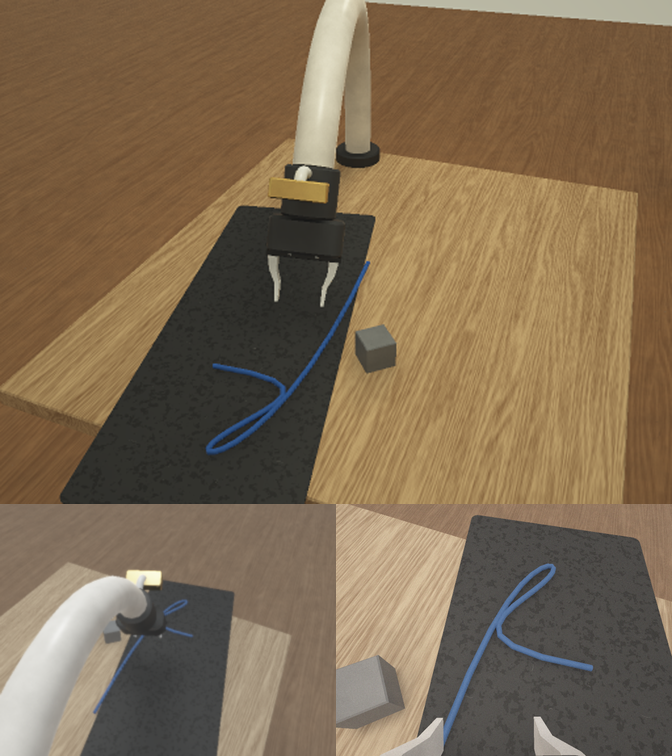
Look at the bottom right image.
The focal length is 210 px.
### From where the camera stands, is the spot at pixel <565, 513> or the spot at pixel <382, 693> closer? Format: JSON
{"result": "spot at pixel <382, 693>"}

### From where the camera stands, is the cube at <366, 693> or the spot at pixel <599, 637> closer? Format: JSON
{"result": "cube at <366, 693>"}

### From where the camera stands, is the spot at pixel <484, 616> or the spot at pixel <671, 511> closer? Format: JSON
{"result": "spot at pixel <484, 616>"}

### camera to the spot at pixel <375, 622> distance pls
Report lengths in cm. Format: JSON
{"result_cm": 22.4}

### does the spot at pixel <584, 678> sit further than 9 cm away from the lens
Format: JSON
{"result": true}

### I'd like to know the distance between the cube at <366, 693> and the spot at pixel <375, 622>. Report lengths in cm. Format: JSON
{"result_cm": 9.4}

